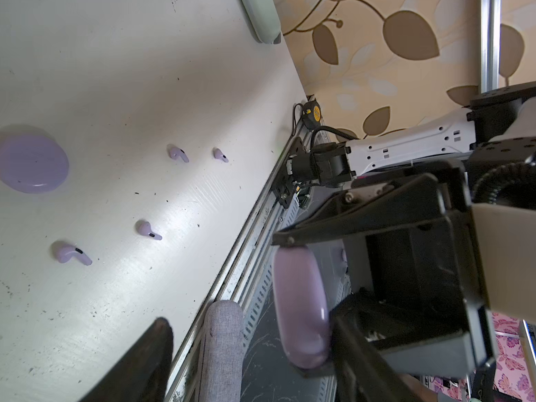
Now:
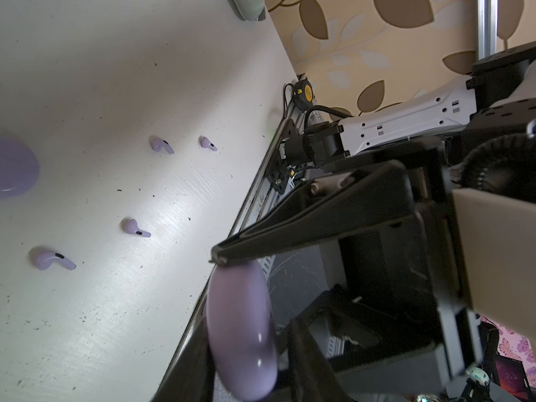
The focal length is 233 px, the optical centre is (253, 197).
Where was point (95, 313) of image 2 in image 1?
[105, 310]
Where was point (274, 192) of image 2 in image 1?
[279, 206]
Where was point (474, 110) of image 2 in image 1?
[473, 140]
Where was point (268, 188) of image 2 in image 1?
[273, 201]
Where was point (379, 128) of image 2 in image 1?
[385, 151]
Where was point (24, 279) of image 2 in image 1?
[44, 270]
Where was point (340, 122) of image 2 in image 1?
[347, 144]
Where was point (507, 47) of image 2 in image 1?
[508, 84]
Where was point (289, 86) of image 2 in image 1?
[299, 106]
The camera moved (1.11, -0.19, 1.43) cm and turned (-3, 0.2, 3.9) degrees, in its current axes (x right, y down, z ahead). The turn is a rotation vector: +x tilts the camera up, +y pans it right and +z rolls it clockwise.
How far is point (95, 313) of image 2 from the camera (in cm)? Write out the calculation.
Same point in image 1: (105, 310)
Lens distortion: small, but non-square pixels can throw off triangulation
Depth ~ 24.0 cm
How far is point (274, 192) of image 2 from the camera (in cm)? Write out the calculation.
Same point in image 1: (279, 206)
Lens distortion: small
With the camera's turn undone = (279, 206) rotated by (3, -0.2, -3.9) degrees = (278, 192)
Disparity in x = 278 - 274 = 4 px, too small to triangulate
Depth ~ 51.9 cm
